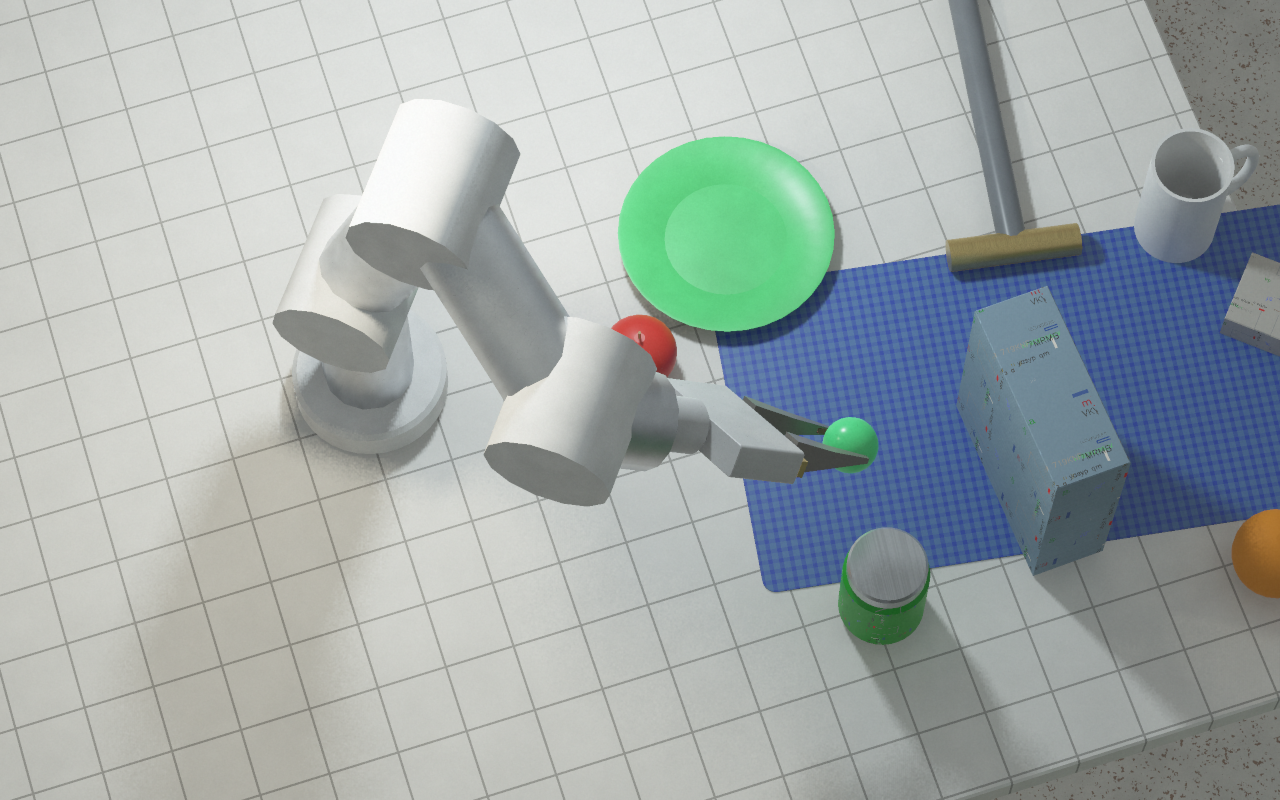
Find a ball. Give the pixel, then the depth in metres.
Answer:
[853,440], 2.772 metres

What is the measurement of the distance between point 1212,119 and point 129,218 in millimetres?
1257

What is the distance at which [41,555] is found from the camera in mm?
2955

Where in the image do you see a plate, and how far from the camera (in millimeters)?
(726, 233), 3063 millimeters

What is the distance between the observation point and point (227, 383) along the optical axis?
3.015m

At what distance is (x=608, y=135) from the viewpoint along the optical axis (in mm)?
3106

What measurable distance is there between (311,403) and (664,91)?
0.420 meters

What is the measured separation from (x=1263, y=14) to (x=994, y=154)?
0.877 metres

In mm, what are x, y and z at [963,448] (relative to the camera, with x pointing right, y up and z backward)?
(264, -40, -2990)

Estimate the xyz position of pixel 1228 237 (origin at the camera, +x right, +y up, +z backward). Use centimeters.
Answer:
(49.2, 13.6, -306.6)

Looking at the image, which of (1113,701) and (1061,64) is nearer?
(1113,701)

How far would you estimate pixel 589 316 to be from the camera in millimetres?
3039

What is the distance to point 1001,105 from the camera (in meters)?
3.117

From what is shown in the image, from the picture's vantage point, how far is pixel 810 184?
3.069m

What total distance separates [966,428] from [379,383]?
48.1 centimetres

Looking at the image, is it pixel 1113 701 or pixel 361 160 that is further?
pixel 361 160

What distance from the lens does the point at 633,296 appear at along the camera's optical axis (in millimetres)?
3046

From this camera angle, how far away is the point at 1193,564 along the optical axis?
9.681 feet
